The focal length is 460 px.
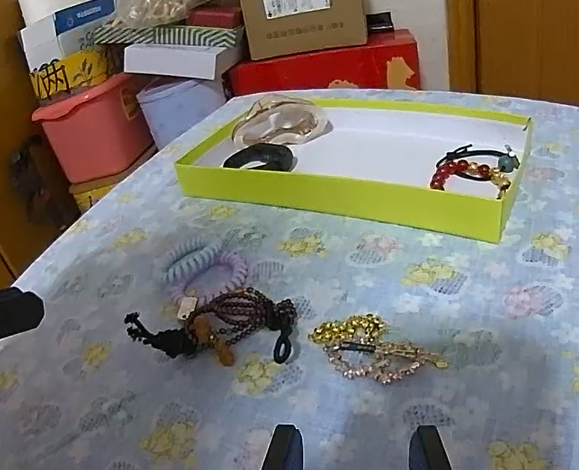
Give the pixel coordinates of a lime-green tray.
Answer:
[341, 198]

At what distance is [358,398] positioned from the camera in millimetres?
202

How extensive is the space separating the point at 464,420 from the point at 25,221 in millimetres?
1003

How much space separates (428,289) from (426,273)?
0.015m

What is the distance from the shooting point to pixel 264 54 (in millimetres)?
929

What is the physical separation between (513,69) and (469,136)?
0.751 meters

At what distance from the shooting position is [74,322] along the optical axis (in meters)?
0.302

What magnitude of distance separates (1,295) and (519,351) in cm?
26.4

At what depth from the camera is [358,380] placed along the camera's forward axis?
0.210 metres

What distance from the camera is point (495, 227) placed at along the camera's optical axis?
0.265 metres

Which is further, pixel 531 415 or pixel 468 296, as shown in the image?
pixel 468 296

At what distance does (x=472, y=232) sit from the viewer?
10.90 inches

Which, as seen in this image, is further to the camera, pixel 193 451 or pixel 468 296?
pixel 468 296

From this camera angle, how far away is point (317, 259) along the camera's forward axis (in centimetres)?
29.3

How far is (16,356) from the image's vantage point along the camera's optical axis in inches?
11.34

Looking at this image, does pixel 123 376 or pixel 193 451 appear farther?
pixel 123 376

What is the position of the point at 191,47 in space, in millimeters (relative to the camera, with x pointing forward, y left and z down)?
(861, 202, -383)

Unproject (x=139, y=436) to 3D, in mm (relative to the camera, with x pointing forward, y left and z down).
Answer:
(210, 80, 99)
